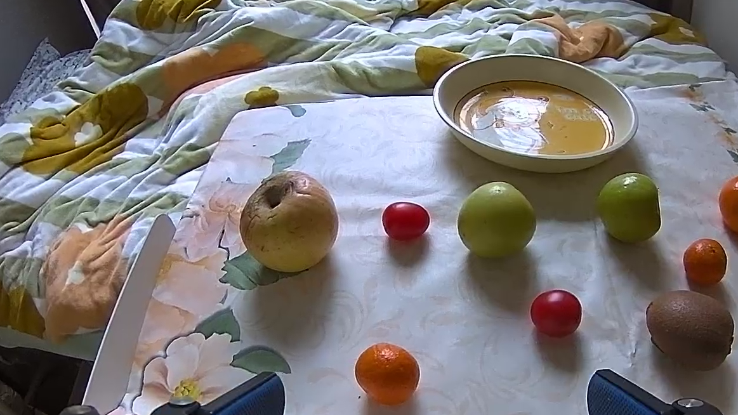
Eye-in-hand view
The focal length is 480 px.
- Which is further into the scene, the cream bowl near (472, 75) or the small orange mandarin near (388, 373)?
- The cream bowl
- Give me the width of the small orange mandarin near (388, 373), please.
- 3.7 centimeters
